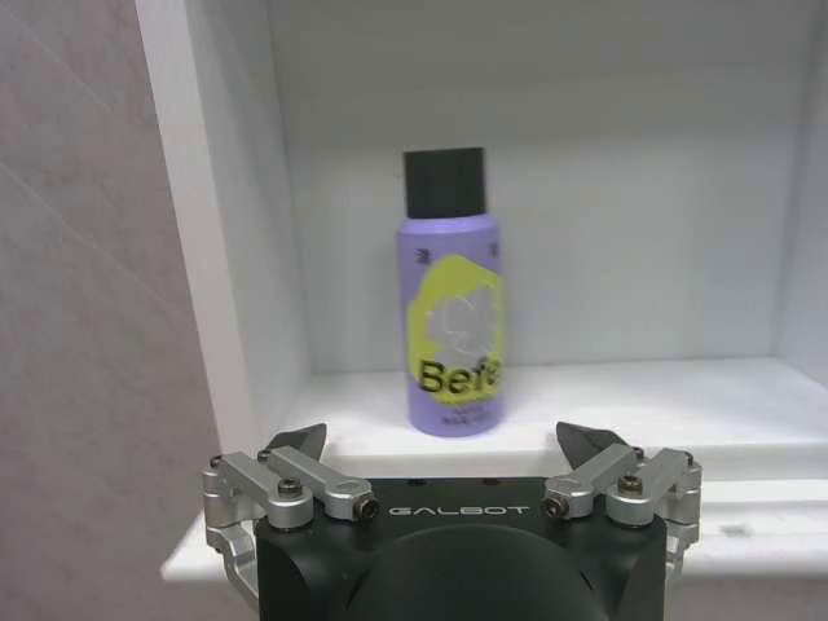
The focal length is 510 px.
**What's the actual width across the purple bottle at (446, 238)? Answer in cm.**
approximately 4.1 cm

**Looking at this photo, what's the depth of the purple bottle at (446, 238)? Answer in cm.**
approximately 19.6 cm

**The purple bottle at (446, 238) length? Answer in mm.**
approximately 117 mm

